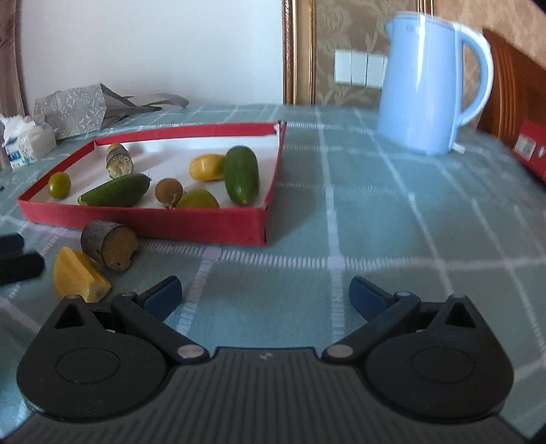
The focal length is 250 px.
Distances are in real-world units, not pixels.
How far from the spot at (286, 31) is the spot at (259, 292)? 62.2 centimeters
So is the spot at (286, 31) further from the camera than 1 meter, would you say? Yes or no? No
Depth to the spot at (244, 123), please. 32.0 centimeters
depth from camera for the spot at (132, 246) 17.3 centimeters
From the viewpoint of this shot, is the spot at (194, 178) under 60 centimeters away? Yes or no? Yes
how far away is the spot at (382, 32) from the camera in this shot 48.1 centimeters
